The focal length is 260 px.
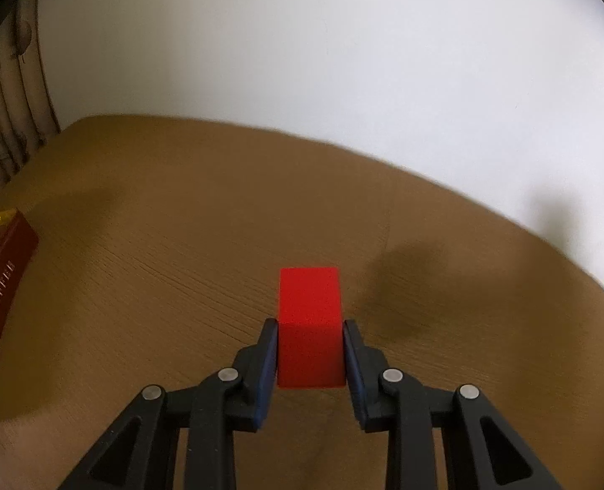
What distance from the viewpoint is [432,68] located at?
0.189 m

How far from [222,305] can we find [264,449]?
0.374ft

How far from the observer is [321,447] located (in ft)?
0.424

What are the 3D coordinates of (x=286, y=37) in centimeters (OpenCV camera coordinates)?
(-2.0, -23.6, 21.8)

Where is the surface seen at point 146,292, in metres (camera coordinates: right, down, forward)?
(-0.136, 0.040, 0.190)

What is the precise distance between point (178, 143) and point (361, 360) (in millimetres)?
389

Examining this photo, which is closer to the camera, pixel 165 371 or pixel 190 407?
pixel 190 407

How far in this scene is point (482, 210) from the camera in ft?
0.974

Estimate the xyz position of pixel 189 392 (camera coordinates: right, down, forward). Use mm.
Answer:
(-42, 53, 75)

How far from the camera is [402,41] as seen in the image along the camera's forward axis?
0.181 m

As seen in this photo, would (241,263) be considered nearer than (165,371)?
No

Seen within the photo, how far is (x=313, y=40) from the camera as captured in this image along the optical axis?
213mm

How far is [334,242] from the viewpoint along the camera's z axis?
0.239 metres

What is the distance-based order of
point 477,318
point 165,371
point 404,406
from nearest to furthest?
point 404,406 → point 165,371 → point 477,318

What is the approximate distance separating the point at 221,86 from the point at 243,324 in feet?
1.014

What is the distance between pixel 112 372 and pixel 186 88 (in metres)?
0.381

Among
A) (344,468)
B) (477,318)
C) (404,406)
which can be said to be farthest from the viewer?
(477,318)

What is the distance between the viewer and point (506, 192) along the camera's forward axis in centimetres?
25.5

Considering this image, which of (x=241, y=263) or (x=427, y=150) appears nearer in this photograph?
(x=241, y=263)

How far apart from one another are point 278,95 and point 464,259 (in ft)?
0.969

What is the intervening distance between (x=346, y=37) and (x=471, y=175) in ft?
0.733

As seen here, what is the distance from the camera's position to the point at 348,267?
0.223 metres

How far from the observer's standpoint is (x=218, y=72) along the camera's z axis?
27.7 centimetres
